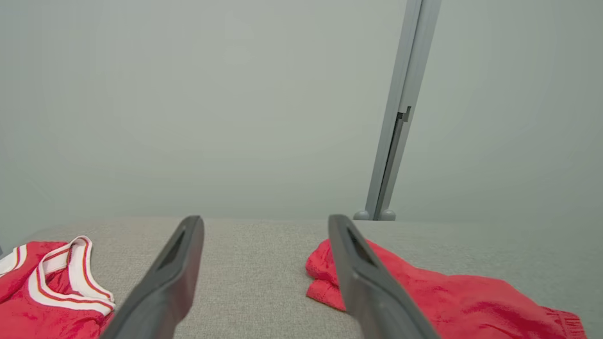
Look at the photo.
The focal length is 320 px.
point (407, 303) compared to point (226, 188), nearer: point (407, 303)
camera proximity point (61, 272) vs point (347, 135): point (61, 272)
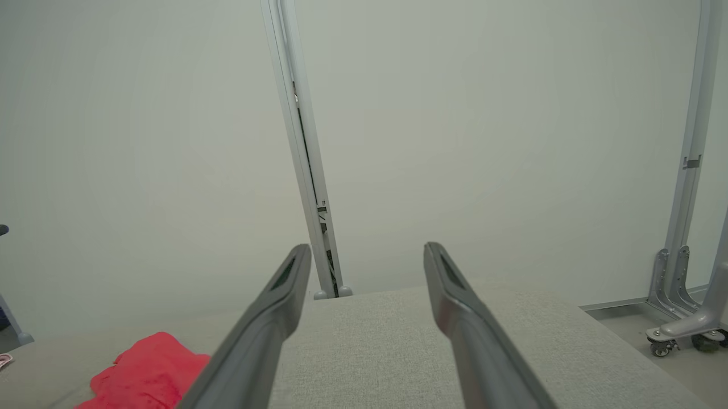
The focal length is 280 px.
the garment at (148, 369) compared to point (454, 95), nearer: the garment at (148, 369)
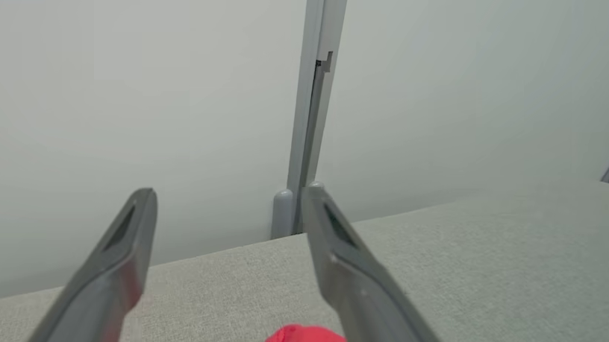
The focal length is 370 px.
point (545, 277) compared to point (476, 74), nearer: point (545, 277)
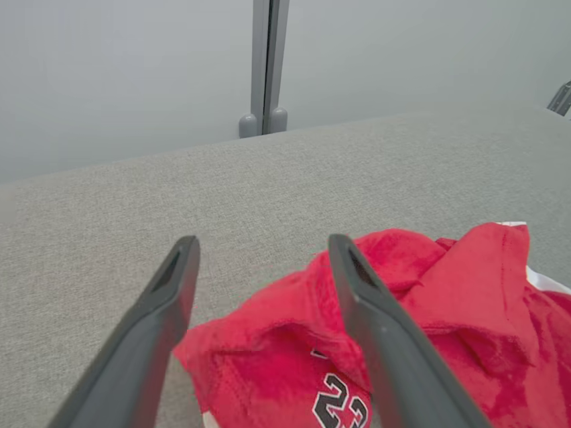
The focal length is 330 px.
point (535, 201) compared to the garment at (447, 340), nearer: the garment at (447, 340)
